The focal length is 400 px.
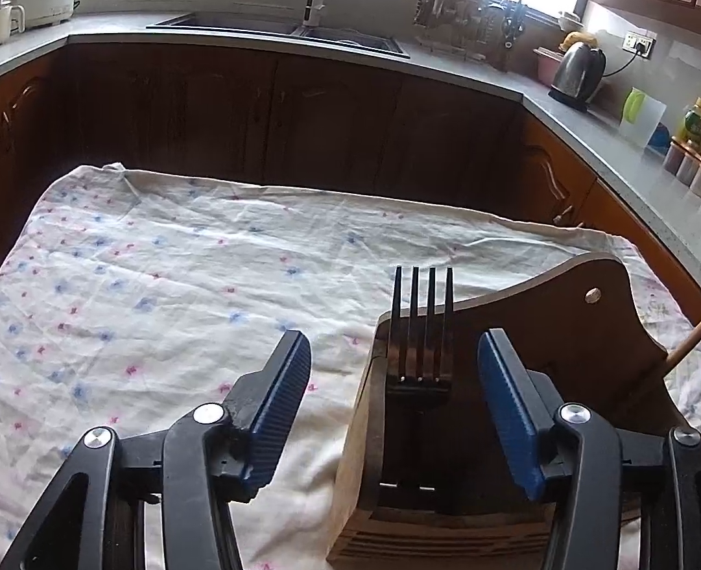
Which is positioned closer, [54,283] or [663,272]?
[54,283]

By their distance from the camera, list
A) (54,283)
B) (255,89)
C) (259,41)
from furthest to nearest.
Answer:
1. (255,89)
2. (259,41)
3. (54,283)

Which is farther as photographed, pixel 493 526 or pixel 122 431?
pixel 122 431

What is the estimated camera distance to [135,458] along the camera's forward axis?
0.070 meters

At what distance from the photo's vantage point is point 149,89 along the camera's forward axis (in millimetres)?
967

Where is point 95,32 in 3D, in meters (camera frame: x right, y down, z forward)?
(-0.791, -0.703, 0.831)

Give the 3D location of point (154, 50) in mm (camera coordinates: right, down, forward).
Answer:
(-574, -630, 889)

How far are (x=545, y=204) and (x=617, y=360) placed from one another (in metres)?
0.858

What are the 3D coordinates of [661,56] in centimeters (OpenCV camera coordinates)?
(110.8, -79.4, 93.3)

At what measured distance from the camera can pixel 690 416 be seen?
280mm

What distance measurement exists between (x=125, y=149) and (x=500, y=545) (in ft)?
4.422

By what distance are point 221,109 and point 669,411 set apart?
1.179 m

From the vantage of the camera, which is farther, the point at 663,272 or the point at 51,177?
the point at 51,177

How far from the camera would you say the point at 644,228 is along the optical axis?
0.557m

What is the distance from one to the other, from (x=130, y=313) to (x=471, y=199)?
1.145 meters

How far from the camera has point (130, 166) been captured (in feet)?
3.720

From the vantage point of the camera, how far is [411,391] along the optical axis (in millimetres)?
137

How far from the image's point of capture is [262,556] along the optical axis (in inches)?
7.21

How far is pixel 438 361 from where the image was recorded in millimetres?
144

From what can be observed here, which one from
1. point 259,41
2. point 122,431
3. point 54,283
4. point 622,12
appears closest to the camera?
point 122,431

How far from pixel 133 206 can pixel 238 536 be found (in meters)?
0.332

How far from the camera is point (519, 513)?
0.122 m

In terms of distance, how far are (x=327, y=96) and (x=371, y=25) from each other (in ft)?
1.860
